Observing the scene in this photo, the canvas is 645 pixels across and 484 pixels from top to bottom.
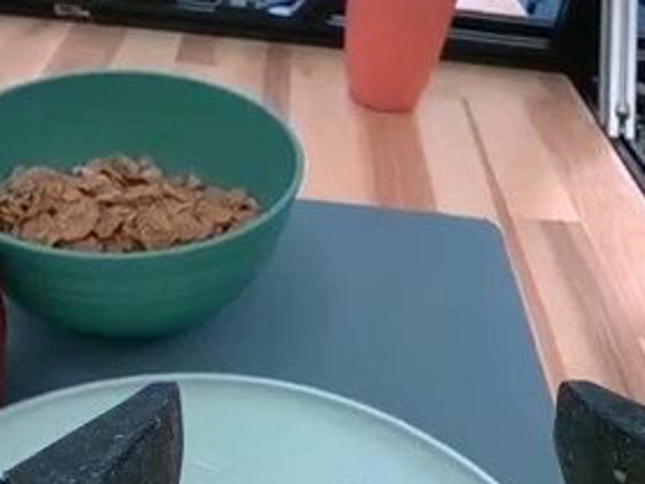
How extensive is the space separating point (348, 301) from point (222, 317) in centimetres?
6.2

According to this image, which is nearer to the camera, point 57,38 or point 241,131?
point 241,131

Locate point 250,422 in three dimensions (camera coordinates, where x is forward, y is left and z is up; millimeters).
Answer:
(279, 27, -68)

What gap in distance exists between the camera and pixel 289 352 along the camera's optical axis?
329 mm

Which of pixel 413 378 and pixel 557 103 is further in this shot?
pixel 557 103

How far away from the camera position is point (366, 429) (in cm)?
27.9

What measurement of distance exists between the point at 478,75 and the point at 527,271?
260mm

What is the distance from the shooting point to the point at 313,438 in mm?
278

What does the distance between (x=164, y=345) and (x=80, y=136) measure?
0.389ft

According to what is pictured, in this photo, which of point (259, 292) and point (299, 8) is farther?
point (299, 8)

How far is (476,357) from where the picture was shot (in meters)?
0.341

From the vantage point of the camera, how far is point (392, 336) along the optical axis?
34.6 cm

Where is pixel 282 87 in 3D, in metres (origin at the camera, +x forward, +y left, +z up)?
(0.555, 0.029, 0.112)

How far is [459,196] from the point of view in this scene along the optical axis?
46.1 cm

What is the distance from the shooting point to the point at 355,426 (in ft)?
0.919

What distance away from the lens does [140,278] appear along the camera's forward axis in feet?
0.866

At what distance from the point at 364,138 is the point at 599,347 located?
0.703 feet

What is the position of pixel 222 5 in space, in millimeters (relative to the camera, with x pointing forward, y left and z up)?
(612, 80, 188)

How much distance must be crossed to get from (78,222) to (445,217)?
0.206 m

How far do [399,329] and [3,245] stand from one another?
179mm

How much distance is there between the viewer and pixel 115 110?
373mm
